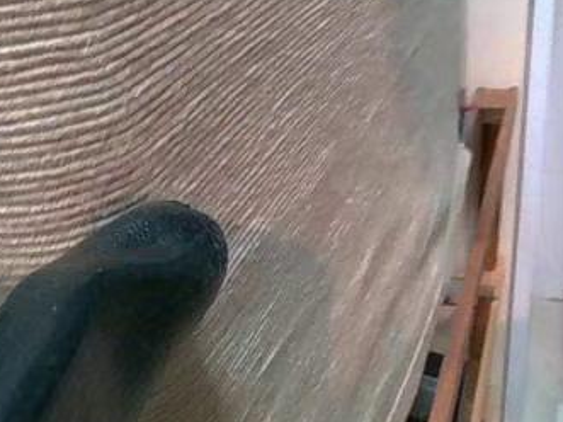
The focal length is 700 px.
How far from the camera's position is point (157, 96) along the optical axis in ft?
0.34

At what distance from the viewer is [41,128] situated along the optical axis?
0.09 meters

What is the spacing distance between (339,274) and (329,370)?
27mm

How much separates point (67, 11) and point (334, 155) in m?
0.10

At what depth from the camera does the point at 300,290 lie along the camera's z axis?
16.9 centimetres

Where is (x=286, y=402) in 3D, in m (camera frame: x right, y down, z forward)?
(0.001, 0.046, 0.170)

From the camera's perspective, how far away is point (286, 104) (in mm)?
147

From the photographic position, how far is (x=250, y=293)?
142 mm

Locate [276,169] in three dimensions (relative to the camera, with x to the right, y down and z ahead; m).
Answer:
(-0.001, -0.009, 0.146)

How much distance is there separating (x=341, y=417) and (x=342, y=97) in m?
0.10

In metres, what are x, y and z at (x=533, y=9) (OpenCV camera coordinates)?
(0.216, -0.173, 0.579)

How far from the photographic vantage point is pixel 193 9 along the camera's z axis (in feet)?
0.35

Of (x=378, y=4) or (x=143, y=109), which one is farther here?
(x=378, y=4)

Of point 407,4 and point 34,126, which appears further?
point 407,4

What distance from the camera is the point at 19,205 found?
0.09m

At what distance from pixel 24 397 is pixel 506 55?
23.79 inches

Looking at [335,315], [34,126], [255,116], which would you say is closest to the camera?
[34,126]

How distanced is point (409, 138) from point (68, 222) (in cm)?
18.5

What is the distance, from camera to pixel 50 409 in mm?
64

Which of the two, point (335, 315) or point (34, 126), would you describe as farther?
point (335, 315)

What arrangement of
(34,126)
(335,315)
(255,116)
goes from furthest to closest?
(335,315)
(255,116)
(34,126)

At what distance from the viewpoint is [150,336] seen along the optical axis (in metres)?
0.09

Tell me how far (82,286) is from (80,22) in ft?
0.11
